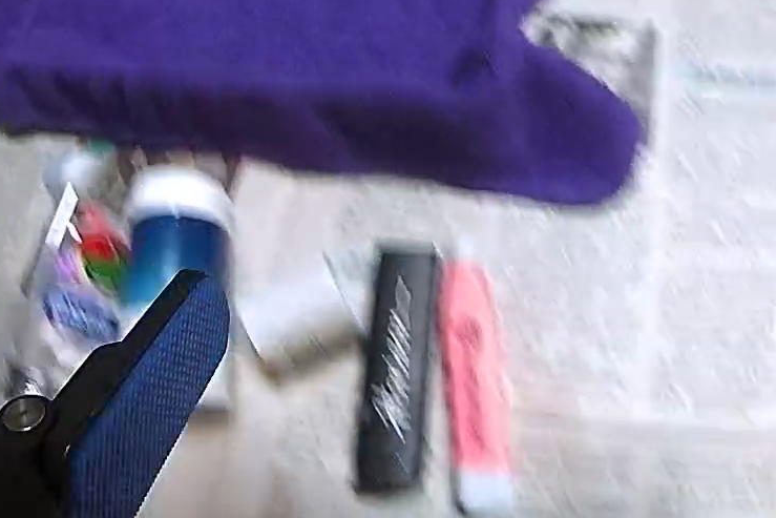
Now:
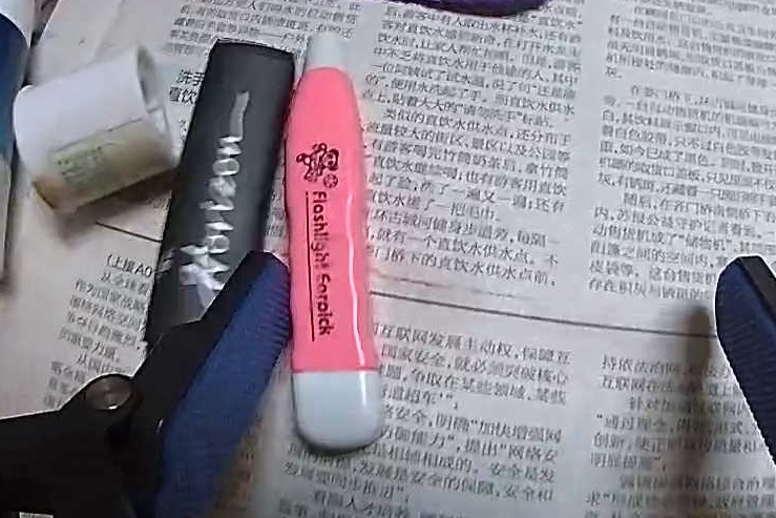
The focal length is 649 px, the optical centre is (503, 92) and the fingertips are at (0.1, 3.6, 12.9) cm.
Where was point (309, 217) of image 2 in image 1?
[463, 369]
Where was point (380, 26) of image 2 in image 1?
[501, 223]
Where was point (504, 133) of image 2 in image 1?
[592, 302]
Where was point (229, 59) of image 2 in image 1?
[394, 261]
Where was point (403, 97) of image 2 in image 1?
[520, 276]
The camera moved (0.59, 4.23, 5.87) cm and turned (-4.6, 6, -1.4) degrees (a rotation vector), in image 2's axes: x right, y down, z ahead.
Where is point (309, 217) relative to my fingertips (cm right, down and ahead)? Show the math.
Match in image 1: (463, 369)
Lens distortion: too large to triangulate
Depth: about 11.8 cm
Right of the camera: about -3.7 cm
Down from the camera: about 2.4 cm
From the fingertips = (right, down, depth) - fingertips = (-3.7, 2.4, 11.8) - (0.1, 3.6, 12.9) = (-3.8, -1.2, -1.1) cm
If I closed now, would that point be between the fingertips? maybe
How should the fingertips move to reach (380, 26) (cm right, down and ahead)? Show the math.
Match in image 1: (501, 223)
Lens distortion: small
With the camera's turn undone = (501, 223) rotated by (4.6, -6, 1.4) degrees = (431, 169)
Shift in y = 169 - 26 = 143 px
Pixels from centre = 169 - 92 = 77 px
Depth = (focal length * move down - pixels from centre * move ahead) / shift = (649 * 4.23 - 77 * 5.87) / 143 = (2745.27 - 451.99) / 143 = 2293.28 / 143 = 16.0 cm
Right of the camera = (x - centre x) * depth / focal length = (380 - 503) * 16.0 / 649 = -3.0 cm
Down from the camera = (y - centre y) * depth / focal length = (26 - 92) * 16.0 / 649 = -1.6 cm
From the fingertips = (right, down, depth) - fingertips = (-3.0, -1.6, 16.0) - (0.1, 3.6, 12.9) = (-3.1, -5.2, 3.1) cm
If I closed now, would that point be between the fingertips? no
